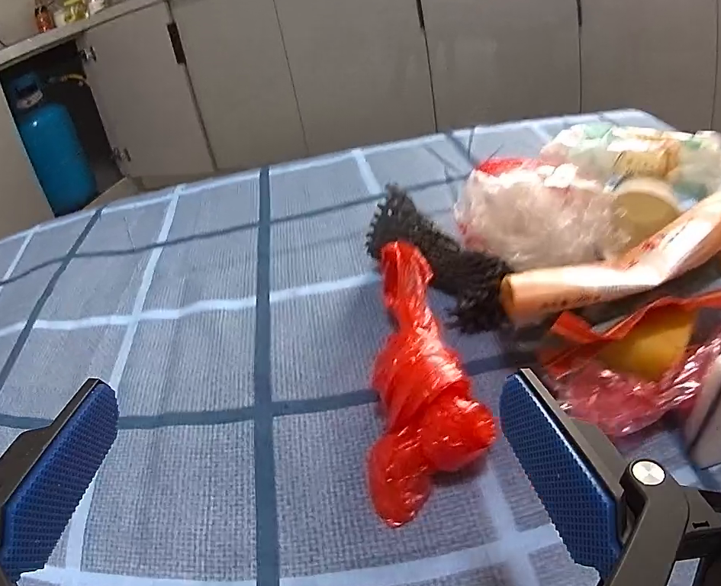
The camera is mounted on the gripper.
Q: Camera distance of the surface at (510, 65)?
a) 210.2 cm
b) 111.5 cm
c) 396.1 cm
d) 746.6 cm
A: b
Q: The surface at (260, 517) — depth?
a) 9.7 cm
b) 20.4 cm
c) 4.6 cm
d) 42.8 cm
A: b
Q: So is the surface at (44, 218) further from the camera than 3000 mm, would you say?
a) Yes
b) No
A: b
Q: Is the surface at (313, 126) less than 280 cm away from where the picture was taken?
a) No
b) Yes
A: b
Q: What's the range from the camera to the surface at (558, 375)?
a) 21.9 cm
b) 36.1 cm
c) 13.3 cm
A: a
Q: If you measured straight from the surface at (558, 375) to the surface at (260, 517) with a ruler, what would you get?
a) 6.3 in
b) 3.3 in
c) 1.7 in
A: a
